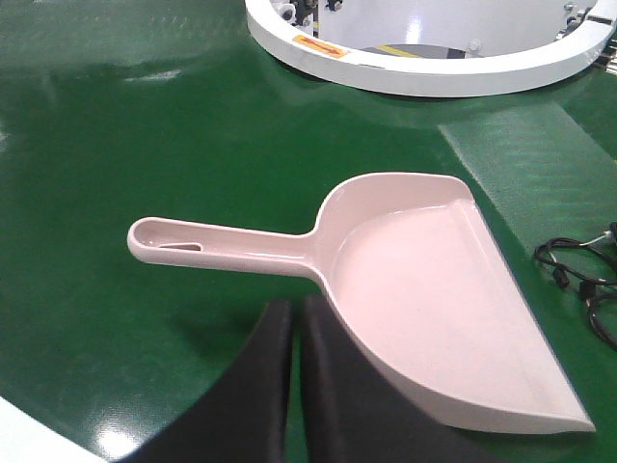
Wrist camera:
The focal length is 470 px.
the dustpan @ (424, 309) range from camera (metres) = 0.36
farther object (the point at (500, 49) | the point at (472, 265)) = point at (500, 49)
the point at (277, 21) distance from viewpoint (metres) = 0.68
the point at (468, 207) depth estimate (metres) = 0.44
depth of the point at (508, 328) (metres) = 0.35
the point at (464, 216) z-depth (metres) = 0.44
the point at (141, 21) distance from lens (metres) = 0.79
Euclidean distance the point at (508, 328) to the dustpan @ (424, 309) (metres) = 0.06
